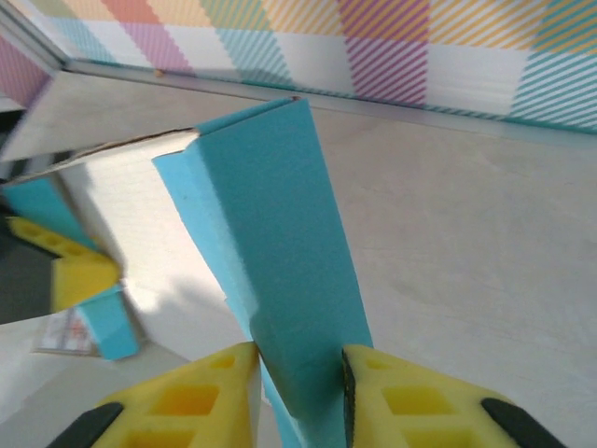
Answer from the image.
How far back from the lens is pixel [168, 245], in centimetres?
around 18.2 cm
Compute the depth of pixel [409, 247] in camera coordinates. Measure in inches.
around 14.2 in
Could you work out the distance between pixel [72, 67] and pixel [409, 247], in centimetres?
around 69.6 cm
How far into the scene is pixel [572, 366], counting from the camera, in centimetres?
around 28.9 cm
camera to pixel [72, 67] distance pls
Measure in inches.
around 26.8 in
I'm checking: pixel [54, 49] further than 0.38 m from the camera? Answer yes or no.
yes
